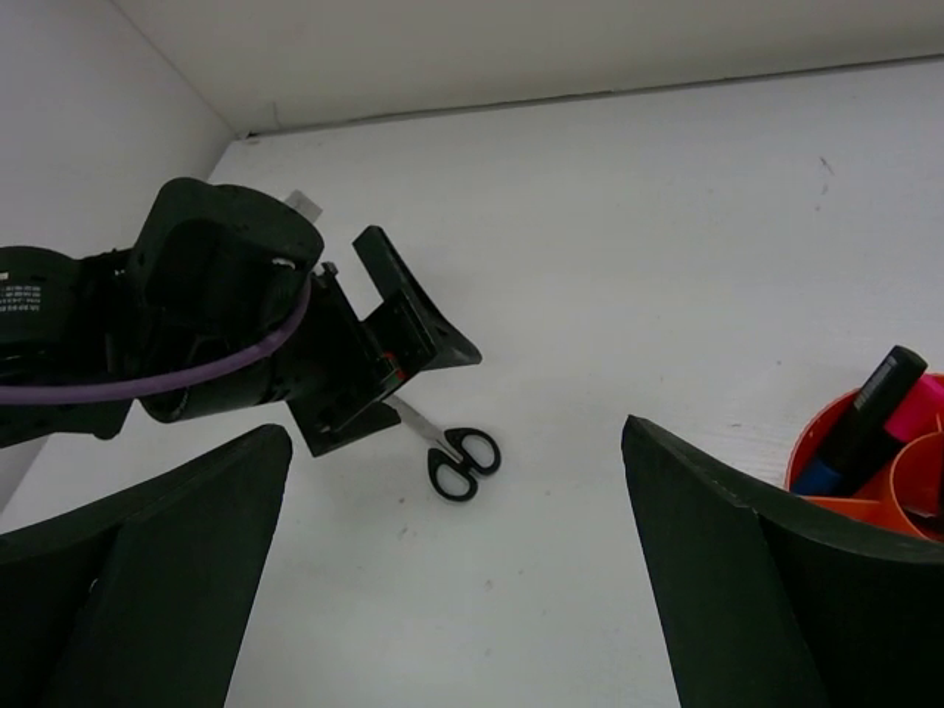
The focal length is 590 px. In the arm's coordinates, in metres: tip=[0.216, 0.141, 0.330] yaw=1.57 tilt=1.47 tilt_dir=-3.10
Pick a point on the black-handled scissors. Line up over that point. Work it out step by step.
Black-handled scissors: at (450, 453)
Where the gripper would land: (637, 625)
Error right in the image ≈ -0.136 m
Error up in the image ≈ 0.147 m
Image right, in the arm's axes = (cos(yaw), sin(yaw)) = (cos(1.57), sin(1.57)) = (0.001, 1.000)
Image up, in the arm's axes = (-sin(yaw), cos(yaw)) = (-1.000, 0.001)
Move = error right × image right + error up × image up = -0.136 × (0.001, 1.000) + 0.147 × (-1.000, 0.001) = (-0.147, -0.136) m
New position = tip + move = (0.216, 0.141) + (-0.147, -0.136) = (0.069, 0.005) m
Distance to move = √((-0.147)² + (-0.136)²) = 0.200 m
Lined up before moving (within 0.02 m)? 0.200 ≥ 0.02, so no
